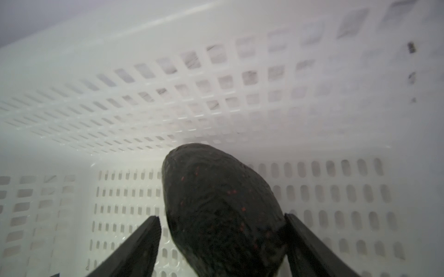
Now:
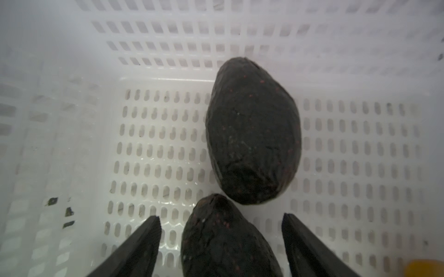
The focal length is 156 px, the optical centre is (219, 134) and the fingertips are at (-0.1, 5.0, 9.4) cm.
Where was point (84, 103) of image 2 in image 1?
[60, 194]
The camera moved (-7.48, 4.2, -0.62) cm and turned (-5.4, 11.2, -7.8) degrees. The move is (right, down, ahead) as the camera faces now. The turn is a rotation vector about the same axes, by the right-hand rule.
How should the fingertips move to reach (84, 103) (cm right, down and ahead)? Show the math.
Same point in image 1: (60, 194)
Lens distortion: small
Corrected for the turn = (60, 194) rotated by (5.4, -11.2, 7.8) degrees = (-20, 162)
Disparity in x = -20 − 84 = -104 px
Pixels from centre = -20 − 219 = -239 px
Depth = (focal length × move right − pixels from centre × move ahead) ÷ disparity = (156 × (-7.48) − (-239) × (-0.62)) ÷ (-104) = (-1166.88 − 148.18) ÷ (-104) = -1315.06 ÷ (-104) = 12.6 cm
Right of the camera ≈ -10.9 cm
Down from the camera ≈ -2.3 cm
Offset = (right, down, depth) − fingertips = (-10.9, -2.3, 12.6) − (-0.1, 5.0, 9.4) = (-10.8, -7.3, 3.2) cm
Between the fingers? no
